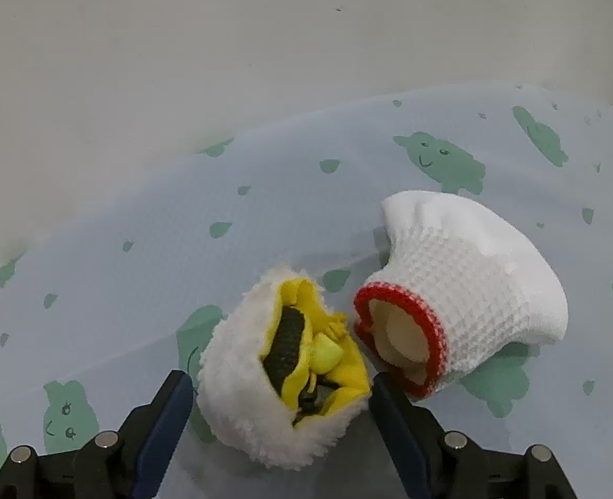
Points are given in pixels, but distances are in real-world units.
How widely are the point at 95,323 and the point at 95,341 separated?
0.011 meters

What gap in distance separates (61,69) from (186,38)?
0.081 meters

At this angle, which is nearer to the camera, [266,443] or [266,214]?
[266,443]

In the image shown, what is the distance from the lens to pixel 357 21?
17.4 centimetres

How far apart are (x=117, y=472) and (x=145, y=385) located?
78mm

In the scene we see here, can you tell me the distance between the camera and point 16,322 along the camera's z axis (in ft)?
0.512

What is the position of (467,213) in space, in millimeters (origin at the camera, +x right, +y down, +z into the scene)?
(65, -16, 117)

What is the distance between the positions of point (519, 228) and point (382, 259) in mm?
88

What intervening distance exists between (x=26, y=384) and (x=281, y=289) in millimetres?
180

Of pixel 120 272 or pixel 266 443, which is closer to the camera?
pixel 266 443

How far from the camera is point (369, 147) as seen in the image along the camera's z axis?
199mm

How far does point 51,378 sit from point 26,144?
0.523 ft

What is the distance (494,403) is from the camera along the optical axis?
104 millimetres

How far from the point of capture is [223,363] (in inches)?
3.67

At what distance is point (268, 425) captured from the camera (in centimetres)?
8.6

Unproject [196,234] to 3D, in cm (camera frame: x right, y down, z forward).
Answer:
(-6.3, -0.9, 17.7)

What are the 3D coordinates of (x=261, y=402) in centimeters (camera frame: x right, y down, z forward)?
(-1.3, 4.6, 8.7)

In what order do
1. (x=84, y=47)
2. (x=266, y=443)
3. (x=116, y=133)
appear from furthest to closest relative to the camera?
(x=116, y=133) → (x=84, y=47) → (x=266, y=443)

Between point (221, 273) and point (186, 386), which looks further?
point (221, 273)

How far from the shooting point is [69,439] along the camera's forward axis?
0.108 meters

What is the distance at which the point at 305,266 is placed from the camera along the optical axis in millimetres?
155

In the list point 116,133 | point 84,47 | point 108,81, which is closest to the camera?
point 84,47

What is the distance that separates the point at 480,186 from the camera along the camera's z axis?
0.173 meters
